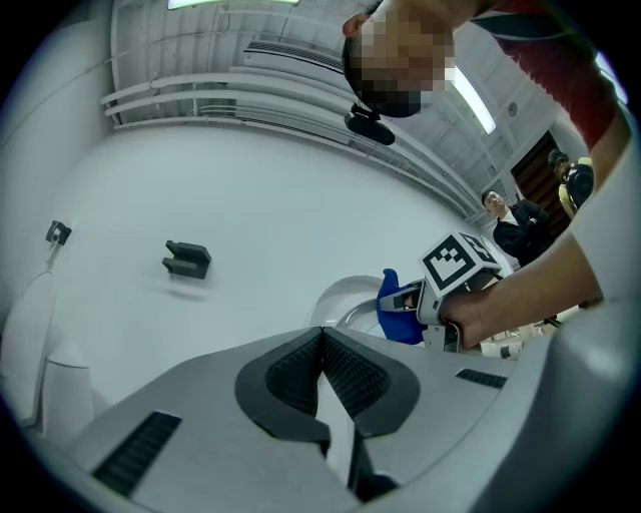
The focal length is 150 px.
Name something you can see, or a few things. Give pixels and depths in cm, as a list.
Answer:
- black wall bracket (187, 260): 48.2 cm

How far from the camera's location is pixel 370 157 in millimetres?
1702

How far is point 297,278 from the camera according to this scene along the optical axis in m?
0.695

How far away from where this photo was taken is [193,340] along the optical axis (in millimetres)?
410

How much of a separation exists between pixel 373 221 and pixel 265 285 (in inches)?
37.57

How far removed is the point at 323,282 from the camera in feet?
2.385

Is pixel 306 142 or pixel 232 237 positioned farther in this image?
pixel 306 142

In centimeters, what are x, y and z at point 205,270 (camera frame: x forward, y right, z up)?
(52.0, -45.6, -6.3)

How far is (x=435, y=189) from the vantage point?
1.997m

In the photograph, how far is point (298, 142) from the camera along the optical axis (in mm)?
1481

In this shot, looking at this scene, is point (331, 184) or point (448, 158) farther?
point (448, 158)

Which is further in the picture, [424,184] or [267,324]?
[424,184]

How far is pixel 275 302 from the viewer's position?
60.0 centimetres

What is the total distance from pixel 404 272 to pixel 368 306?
2.427 ft

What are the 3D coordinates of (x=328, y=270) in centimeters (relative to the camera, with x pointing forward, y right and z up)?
(77.7, 4.2, -8.1)

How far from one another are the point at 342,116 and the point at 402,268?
5.114 ft

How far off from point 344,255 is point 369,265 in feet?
0.563

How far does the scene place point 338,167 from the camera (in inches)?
59.08
